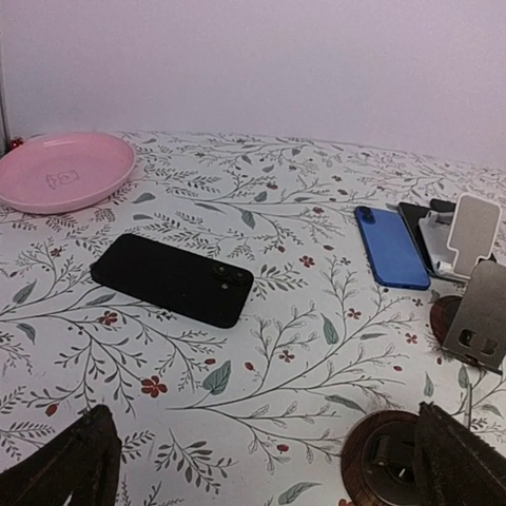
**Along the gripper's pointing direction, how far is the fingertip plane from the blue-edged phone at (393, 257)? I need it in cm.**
30 centimetres along the approach axis.

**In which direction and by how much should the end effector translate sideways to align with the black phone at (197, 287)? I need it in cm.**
Roughly 6 centimetres left for the black phone at (197, 287).

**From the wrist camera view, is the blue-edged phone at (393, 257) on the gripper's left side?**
no

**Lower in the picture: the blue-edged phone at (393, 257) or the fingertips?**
The fingertips are lower in the picture.

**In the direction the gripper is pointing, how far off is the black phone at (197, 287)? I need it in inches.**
Roughly 8 inches ahead of the tips.

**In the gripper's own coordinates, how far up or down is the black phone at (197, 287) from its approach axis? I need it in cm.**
The up/down move of the end effector in its own frame that lines it up with the black phone at (197, 287) is 8 centimetres down.

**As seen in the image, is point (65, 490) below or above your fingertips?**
In the image, point (65, 490) is below the fingertips.

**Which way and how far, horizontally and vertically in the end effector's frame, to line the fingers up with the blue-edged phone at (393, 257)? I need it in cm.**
The alignment correction needed for the blue-edged phone at (393, 257) in gripper coordinates is 15 centimetres right and 10 centimetres down.

